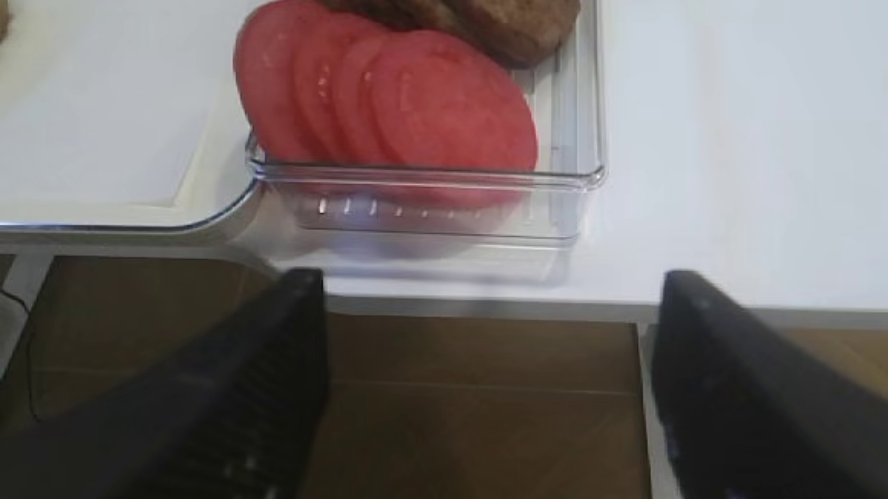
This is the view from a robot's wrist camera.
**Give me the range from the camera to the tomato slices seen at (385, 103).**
0.287 meters.

